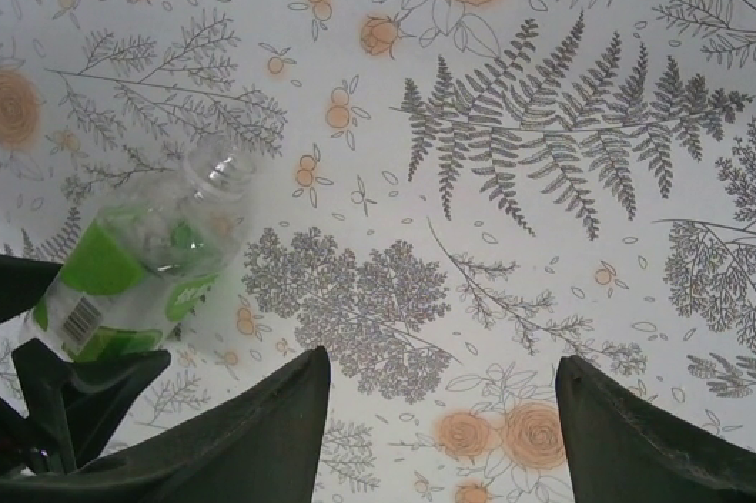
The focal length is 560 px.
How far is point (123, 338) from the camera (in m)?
0.29
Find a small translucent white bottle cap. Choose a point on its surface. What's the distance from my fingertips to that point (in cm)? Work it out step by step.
Where the fingertips would meet: at (442, 365), depth: about 14.9 cm
Small translucent white bottle cap: at (220, 166), depth: about 30.9 cm
Forward = object depth - fingertip depth = 30.9 - 14.9 = 16.0 cm
Right of the fingertips: about -12.5 cm
Down from the fingertips: about -8.9 cm
Straight-line distance = sqrt(forward^2 + right^2 + down^2) = sqrt(16.0^2 + (-12.5)^2 + (-8.9)^2) = 22.2 cm
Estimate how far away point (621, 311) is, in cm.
27.5
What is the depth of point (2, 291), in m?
0.29
